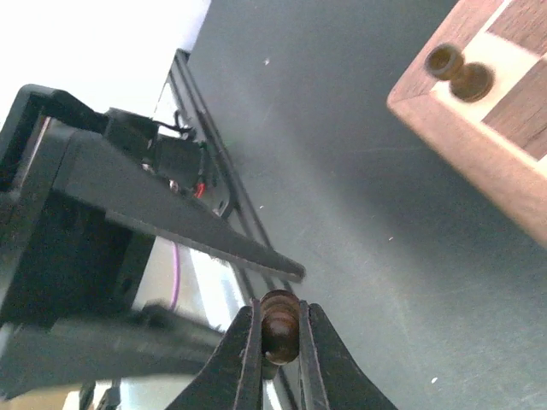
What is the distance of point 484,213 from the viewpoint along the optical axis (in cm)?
16.2

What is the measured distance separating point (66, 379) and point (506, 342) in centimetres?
17.3

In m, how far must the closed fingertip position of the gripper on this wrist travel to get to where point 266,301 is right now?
0.007

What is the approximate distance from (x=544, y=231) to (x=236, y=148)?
0.30 metres

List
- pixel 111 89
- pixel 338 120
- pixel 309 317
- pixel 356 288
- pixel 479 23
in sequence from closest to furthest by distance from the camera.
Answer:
pixel 309 317
pixel 479 23
pixel 356 288
pixel 338 120
pixel 111 89

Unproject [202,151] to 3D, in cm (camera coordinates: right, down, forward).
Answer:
(-8.2, -6.7, 41.1)

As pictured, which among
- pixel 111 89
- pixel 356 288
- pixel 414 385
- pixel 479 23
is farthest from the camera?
pixel 111 89

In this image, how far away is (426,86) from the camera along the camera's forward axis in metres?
0.17

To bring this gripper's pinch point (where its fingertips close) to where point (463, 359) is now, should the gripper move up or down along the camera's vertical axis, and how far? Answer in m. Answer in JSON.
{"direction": "down", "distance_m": 0.042}

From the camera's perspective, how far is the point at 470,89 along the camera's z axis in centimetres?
14.4

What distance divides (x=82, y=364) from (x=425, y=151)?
19.0 cm

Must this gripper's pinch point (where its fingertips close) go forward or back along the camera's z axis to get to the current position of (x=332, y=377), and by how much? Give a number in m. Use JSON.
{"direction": "back", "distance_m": 0.040}

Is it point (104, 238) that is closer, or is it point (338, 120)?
point (104, 238)

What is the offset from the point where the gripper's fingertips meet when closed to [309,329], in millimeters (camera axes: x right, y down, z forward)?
(6, -6, -22)

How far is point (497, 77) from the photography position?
0.472ft

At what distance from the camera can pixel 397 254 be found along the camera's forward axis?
19.9 centimetres

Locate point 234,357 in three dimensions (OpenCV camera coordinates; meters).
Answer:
(-0.007, 0.028, 0.062)

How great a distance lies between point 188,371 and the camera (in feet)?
0.33

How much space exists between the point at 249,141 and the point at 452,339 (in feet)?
0.86

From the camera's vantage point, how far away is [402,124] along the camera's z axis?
208 millimetres

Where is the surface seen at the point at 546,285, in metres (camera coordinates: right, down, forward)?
(0.116, 0.034, 0.139)

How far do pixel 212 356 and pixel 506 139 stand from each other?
144mm

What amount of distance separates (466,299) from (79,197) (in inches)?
6.83

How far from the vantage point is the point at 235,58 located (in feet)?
1.37

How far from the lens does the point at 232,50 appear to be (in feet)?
1.40

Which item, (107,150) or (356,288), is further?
(356,288)

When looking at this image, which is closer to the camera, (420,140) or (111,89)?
(420,140)
